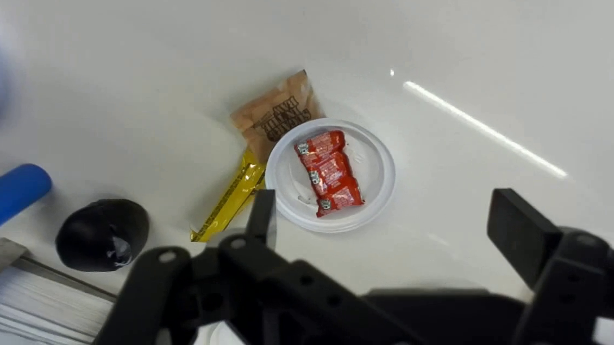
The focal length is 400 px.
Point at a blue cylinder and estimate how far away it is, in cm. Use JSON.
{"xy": [1, 199], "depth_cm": 28.0}
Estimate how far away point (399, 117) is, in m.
0.28
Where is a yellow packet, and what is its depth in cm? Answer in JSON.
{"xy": [248, 183], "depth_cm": 29.6}
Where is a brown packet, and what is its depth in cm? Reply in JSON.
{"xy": [286, 107], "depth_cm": 27.6}
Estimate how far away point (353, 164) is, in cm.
29.5
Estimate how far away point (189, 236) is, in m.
0.34
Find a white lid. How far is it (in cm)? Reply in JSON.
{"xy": [368, 154], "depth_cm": 29.1}
